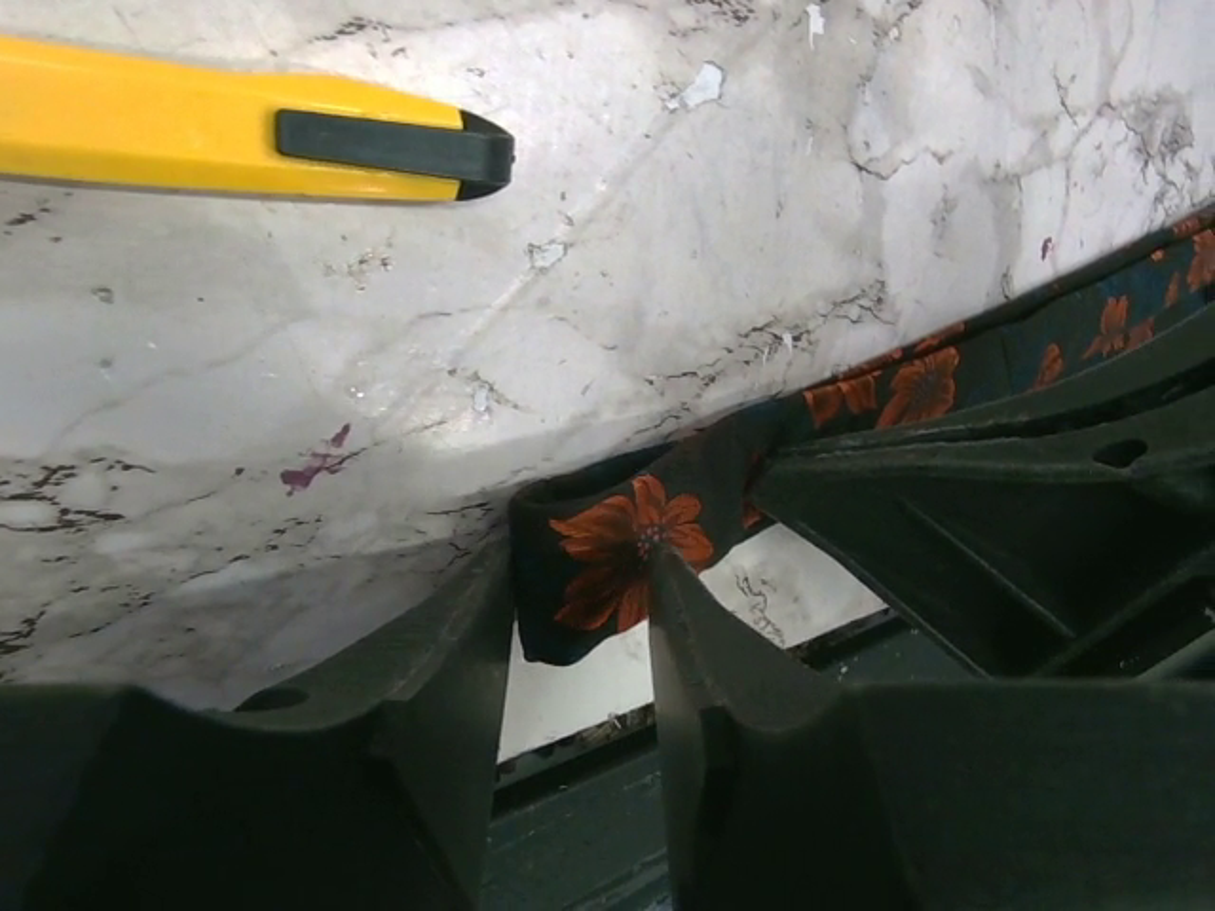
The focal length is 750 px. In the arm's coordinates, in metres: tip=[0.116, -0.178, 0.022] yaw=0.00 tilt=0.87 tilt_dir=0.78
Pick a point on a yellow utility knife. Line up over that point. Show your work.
Yellow utility knife: pixel (86, 114)
Where the gripper would land: (572, 554)
Gap right in the image: about -0.069 m
Gap up in the image: about 0.076 m
Image right, in the arm's axes = (cos(yaw), sin(yaw)) = (cos(0.00), sin(0.00)) = (1.000, 0.000)
Image up, in the arm's axes = (-sin(yaw), cos(yaw)) = (0.000, 1.000)
Move = gap right * image right + gap up * image up = -0.069 * (1.000, 0.000) + 0.076 * (0.000, 1.000) = (-0.069, 0.076) m
Target = tip + move = (0.116, -0.178) + (-0.069, 0.076) = (0.047, -0.102) m
Length of the move = sqrt((-0.069)^2 + 0.076^2) = 0.103 m
Lined up before the move (within 0.02 m)? 0.103 >= 0.02, so no
